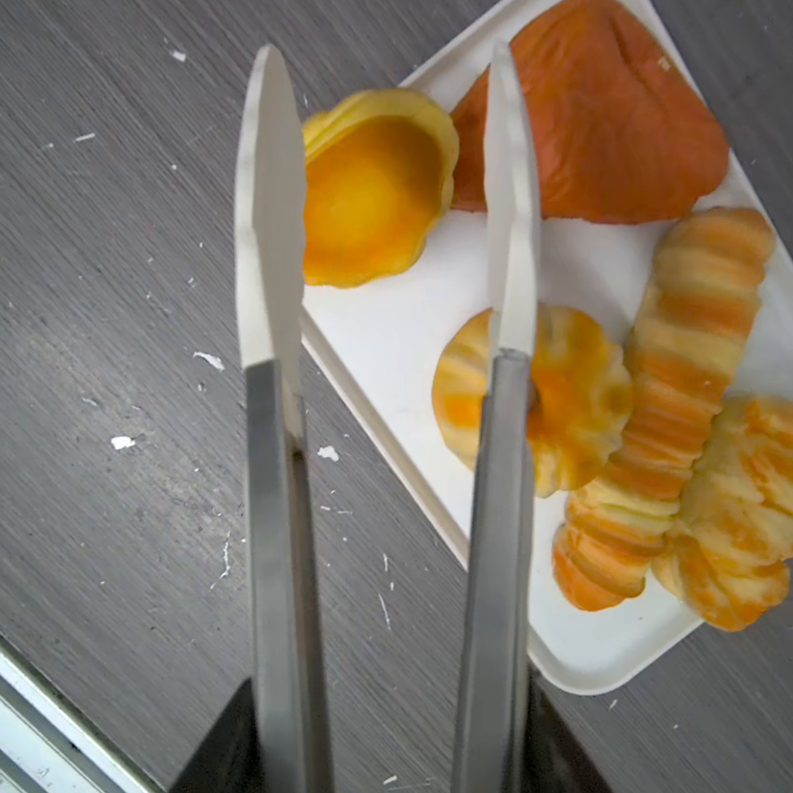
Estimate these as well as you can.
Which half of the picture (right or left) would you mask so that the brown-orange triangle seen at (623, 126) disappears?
right
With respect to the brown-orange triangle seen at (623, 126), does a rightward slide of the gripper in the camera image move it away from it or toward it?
toward it
